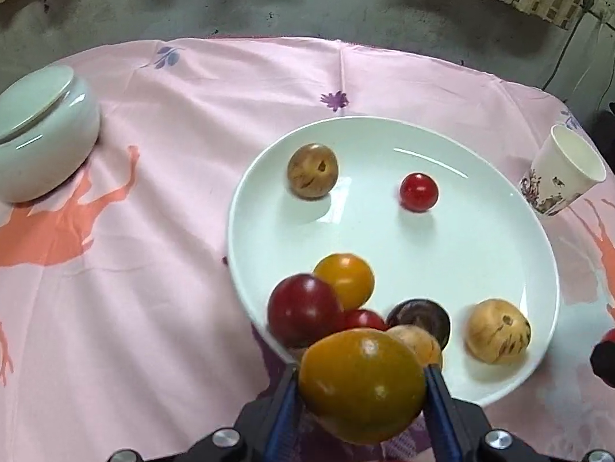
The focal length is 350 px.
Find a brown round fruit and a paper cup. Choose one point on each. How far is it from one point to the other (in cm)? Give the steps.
Brown round fruit: pixel (311, 167), depth ≈ 24.8 cm
Paper cup: pixel (567, 167), depth ≈ 26.9 cm
Difference in the image plane ≈ 22.4 cm
Depth difference = 26.9 − 24.8 = 2.1 cm
Straight-line distance = √(difference in the image plane² + depth difference²) = √(22.4² + 2.1²) = 22.5 cm
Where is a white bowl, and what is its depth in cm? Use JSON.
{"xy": [480, 245], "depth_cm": 29.3}
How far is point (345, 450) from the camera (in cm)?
19.6
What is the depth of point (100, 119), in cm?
25.8
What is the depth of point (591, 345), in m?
0.27
